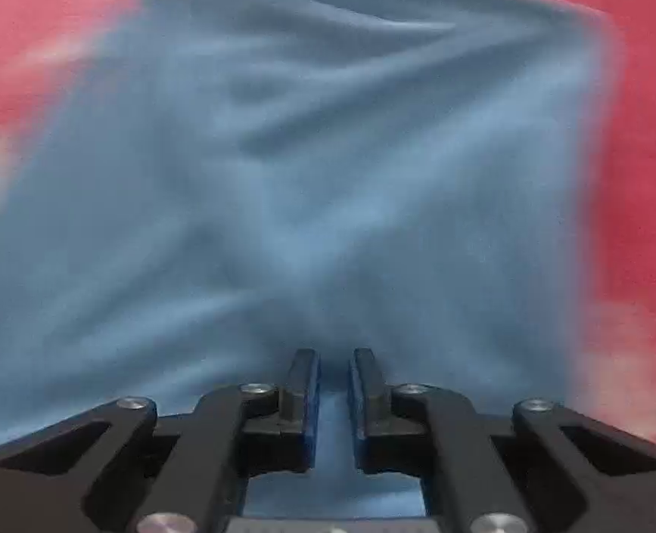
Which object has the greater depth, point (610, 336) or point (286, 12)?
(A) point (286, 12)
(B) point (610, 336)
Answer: A
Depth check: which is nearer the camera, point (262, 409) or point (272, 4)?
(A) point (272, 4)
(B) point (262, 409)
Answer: B
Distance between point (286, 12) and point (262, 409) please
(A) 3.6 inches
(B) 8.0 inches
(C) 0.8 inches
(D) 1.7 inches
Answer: B
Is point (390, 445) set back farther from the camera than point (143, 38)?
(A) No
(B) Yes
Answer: A
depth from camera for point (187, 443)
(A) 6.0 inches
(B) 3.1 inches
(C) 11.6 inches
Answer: B
